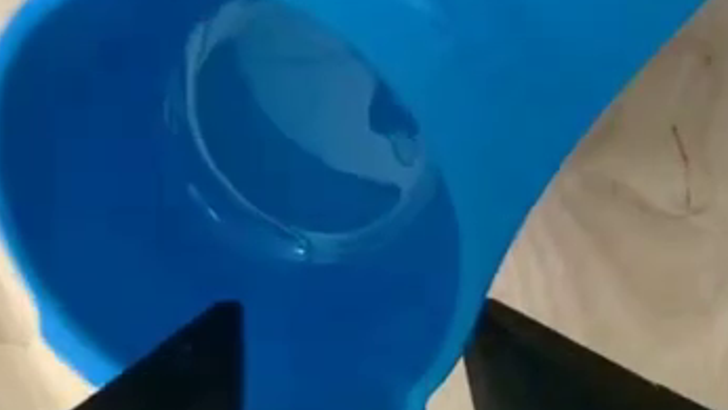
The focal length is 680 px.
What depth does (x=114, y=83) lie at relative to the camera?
116 millimetres

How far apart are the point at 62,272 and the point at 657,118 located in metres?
0.106

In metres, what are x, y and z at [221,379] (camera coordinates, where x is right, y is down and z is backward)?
(-0.017, 0.021, -0.081)

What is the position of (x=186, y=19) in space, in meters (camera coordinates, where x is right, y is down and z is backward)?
(-0.032, -0.033, -0.119)

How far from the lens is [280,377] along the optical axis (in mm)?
114

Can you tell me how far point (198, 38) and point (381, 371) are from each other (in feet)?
0.226

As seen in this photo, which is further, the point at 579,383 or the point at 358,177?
the point at 358,177

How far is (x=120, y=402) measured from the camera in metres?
0.068

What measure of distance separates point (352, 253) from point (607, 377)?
6.2 centimetres

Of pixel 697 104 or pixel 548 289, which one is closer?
pixel 697 104

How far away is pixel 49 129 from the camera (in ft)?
0.357

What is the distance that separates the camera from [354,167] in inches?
5.29

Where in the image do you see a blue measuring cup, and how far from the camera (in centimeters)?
(247, 152), 13.6 centimeters

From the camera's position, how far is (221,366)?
0.270 feet

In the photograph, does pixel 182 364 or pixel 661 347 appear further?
pixel 661 347

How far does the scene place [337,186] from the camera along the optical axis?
13.6 centimetres

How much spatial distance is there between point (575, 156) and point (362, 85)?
0.041m

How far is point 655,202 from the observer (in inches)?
5.12
